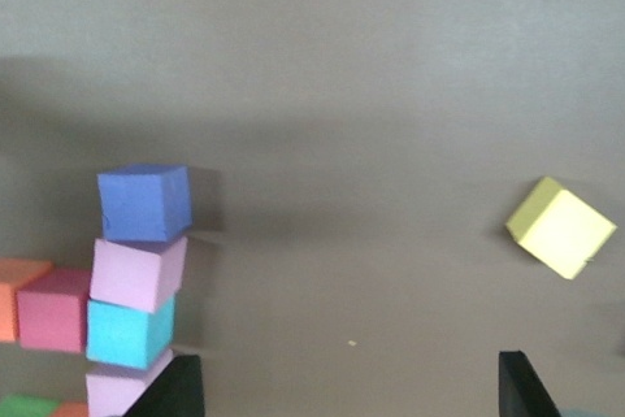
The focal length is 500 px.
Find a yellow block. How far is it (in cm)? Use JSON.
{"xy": [554, 225], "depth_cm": 43.9}
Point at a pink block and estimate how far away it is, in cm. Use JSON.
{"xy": [138, 277], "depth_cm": 46.3}
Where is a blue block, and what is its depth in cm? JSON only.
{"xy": [146, 199], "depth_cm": 44.9}
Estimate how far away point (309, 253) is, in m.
0.516
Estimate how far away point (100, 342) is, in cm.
47.9
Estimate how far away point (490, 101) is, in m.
0.479
